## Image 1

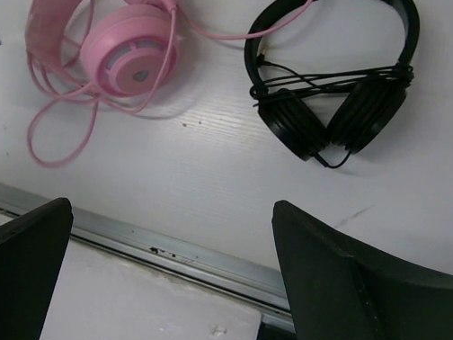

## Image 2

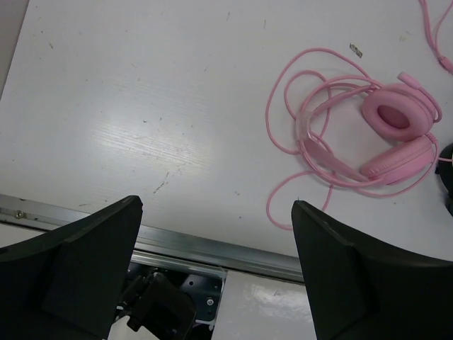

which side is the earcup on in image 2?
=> right
